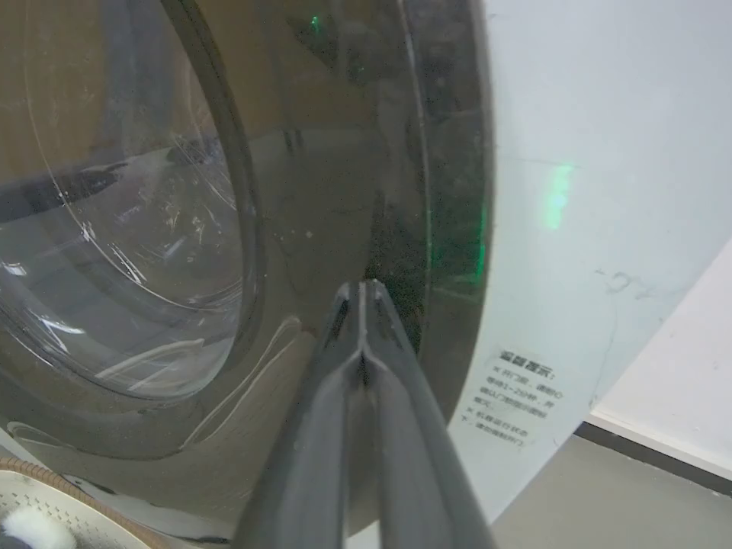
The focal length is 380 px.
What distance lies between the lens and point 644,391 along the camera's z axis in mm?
702

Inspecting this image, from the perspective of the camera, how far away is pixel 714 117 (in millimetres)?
99

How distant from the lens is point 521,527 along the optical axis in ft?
2.030

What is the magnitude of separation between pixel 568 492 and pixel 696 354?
33.9 centimetres

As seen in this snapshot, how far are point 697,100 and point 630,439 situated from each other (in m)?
0.884

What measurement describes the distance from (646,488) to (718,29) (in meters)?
0.957

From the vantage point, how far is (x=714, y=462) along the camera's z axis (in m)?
0.736

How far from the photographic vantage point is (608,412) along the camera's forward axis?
742 mm

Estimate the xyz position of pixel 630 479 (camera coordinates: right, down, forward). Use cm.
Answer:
(54.2, 42.2, 75.9)

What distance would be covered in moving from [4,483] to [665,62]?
1.861 feet

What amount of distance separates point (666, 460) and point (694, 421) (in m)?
0.121

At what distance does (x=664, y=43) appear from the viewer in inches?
3.72

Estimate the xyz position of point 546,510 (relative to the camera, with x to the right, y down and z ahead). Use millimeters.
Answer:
(319, 418, 656)

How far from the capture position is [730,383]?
0.654 metres

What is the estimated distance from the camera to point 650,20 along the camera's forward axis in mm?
94

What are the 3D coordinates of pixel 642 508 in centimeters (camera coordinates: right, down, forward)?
(53.3, 45.3, 70.7)

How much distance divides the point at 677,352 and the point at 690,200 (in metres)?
0.730

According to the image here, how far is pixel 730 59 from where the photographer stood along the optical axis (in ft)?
0.307
